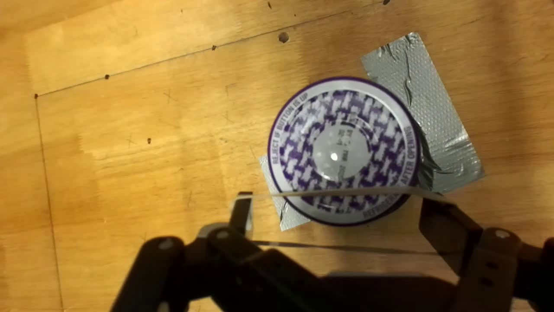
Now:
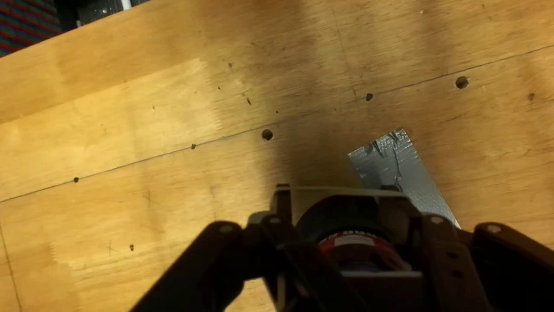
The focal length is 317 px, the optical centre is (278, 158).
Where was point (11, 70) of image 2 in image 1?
out of view
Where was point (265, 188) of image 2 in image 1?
[277, 88]
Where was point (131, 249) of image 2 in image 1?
[148, 142]
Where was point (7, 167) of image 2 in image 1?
[50, 64]
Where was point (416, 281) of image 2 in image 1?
on the gripper
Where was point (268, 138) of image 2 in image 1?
[284, 40]
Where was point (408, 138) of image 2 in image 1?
[421, 42]
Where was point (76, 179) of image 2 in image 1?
[107, 76]
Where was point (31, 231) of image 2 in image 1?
[64, 122]
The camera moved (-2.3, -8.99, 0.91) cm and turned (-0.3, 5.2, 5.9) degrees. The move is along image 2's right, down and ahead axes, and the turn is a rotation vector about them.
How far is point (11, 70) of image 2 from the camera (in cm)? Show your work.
Same point in image 1: out of view, so can't triangulate
Estimated depth ≈ 32.8 cm
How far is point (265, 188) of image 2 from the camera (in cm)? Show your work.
Same point in image 1: (277, 88)
Lens distortion: small
With the camera's turn undone = (277, 88) rotated by (0.3, -5.2, -5.9) degrees = (241, 88)
Parallax in y = 88 - 188 = -100 px
Pixels from centre = 88 - 158 = -70 px
Depth = (focal length · move down - pixels from centre · move ahead) / parallax = (317 · (-8.99) - (-70) · 0.91) / (-100) = (-2849.83 - (-63.7)) / (-100) = -2786.13 / (-100) = 27.9 cm
